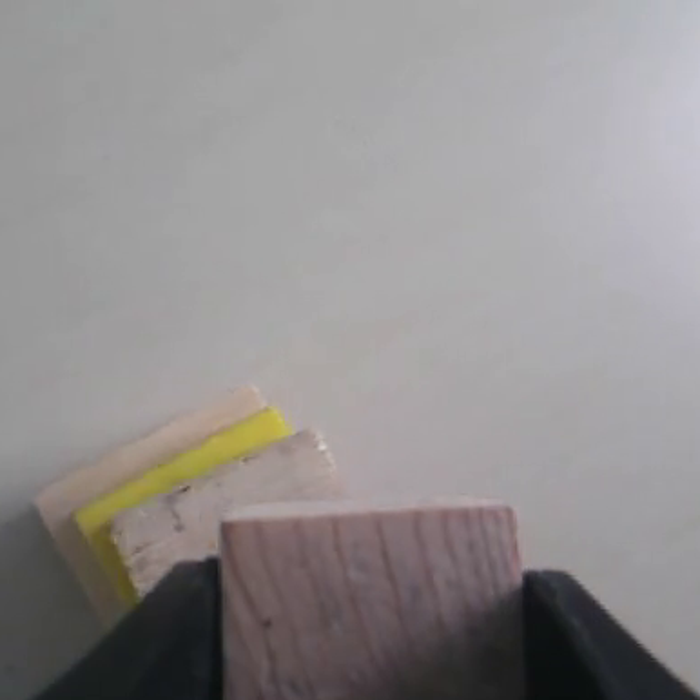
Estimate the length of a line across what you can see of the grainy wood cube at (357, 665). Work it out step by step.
Real span: about 3.6 cm
Edge pixels: (225, 670), (520, 661)
Span in the image = sqrt((520 - 225)^2 + (670 - 661)^2) = 295 px
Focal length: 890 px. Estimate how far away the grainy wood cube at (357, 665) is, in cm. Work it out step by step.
Distance from the camera = focal length * real span / span in the image = 890 * 3.6 / 295 = 10.9 cm
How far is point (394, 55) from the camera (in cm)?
42.3
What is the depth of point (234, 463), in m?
0.194
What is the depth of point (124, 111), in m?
0.382
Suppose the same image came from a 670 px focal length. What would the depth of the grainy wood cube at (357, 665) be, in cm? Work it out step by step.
Distance from the camera = focal length * real span / span in the image = 670 * 3.6 / 295 = 8.2 cm
